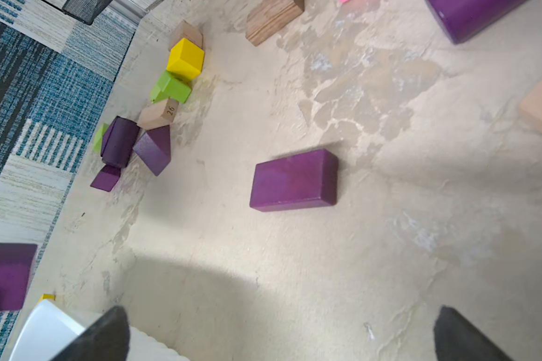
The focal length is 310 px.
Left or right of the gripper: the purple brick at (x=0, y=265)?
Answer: Left
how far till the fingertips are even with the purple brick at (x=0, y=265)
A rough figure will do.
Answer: Roughly 8 centimetres
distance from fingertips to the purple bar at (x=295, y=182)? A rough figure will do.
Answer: Roughly 10 centimetres
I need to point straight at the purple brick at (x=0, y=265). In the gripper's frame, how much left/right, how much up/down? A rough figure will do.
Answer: Left by 17 centimetres, down by 5 centimetres
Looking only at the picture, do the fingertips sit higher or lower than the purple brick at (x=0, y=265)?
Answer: Lower
